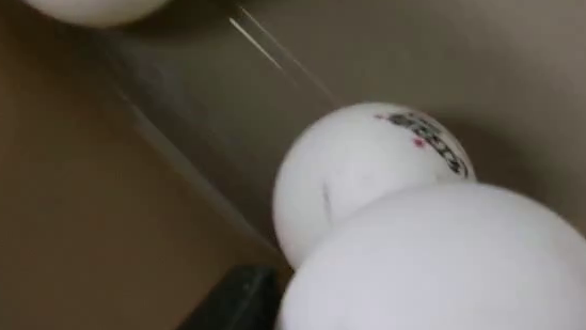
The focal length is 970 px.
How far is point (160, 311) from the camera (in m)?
0.170
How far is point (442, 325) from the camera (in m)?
0.094
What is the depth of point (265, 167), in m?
0.222
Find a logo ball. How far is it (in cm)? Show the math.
Pixel: (359, 166)
Edge pixels: (272, 210), (443, 126)
Size in the image = √((443 − 272)² + (210 − 126)²) = 191 px
Physical size ≈ 3.8 cm
Distance from the camera = focal length × physical size / size in the image = 970 × 3.8 / 191 = 19.3 cm
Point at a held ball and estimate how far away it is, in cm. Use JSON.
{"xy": [455, 325], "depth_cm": 9.4}
